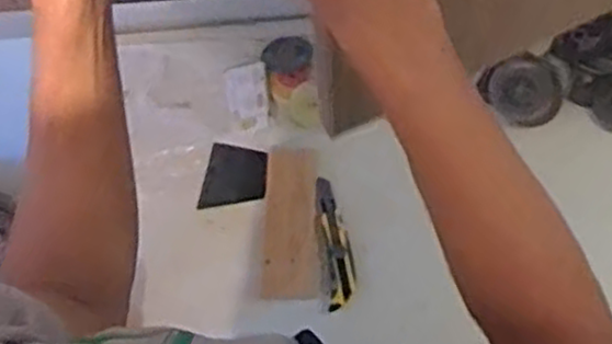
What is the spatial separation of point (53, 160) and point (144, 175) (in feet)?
2.62

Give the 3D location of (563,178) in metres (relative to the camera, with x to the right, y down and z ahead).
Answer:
(0.402, 0.009, 1.256)

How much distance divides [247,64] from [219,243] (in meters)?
0.29

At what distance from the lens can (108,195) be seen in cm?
48.1

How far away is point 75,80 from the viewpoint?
0.42 meters

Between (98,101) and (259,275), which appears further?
(259,275)

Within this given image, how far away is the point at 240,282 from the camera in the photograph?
118.8 centimetres

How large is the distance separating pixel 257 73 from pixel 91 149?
2.731 ft

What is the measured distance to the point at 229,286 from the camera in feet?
3.89

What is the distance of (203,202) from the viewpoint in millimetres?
1240

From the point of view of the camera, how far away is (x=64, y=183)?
46.0 cm

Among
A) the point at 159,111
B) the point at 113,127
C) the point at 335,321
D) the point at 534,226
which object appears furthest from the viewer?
the point at 159,111

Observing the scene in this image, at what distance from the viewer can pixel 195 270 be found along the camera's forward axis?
3.914 ft

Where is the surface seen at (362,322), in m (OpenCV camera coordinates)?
(0.081, 0.217, 1.162)

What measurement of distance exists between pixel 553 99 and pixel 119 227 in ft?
2.95

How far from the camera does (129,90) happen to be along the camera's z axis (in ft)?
4.17

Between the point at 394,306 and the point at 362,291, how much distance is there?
50mm

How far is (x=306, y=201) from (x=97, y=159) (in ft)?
2.54

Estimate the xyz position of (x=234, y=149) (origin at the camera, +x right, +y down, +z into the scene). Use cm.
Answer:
(-11.3, -3.5, 126.5)

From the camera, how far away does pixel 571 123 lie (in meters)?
1.26

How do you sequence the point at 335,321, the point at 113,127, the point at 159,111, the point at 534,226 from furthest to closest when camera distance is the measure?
the point at 159,111
the point at 335,321
the point at 113,127
the point at 534,226

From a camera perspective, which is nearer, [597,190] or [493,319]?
[493,319]
